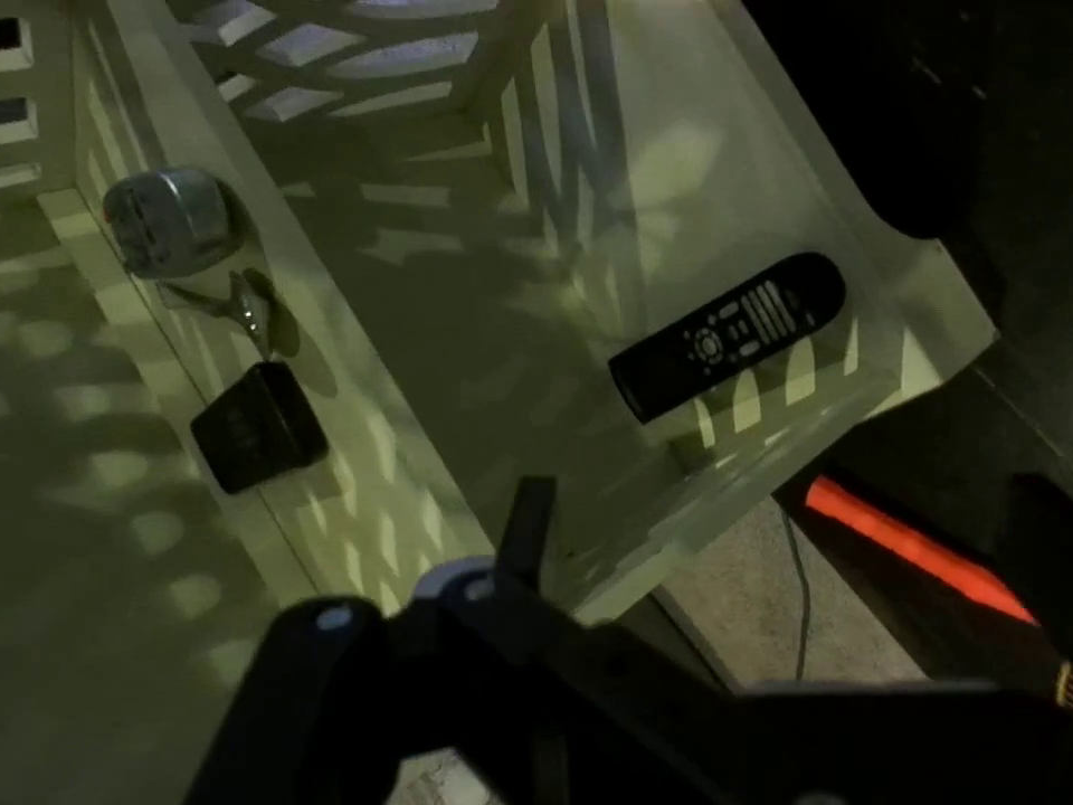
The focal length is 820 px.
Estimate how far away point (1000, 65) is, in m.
0.508
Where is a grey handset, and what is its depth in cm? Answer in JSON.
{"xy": [168, 223], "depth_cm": 35.0}
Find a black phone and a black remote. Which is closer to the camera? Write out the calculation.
Black phone: pixel (259, 432), depth ≈ 39.6 cm
Black remote: pixel (729, 337), depth ≈ 58.0 cm
Depths: 39.6 < 58.0
Answer: black phone
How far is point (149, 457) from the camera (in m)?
0.493
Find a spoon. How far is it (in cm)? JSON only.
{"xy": [256, 311], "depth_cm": 36.6}
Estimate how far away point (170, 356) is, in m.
0.513
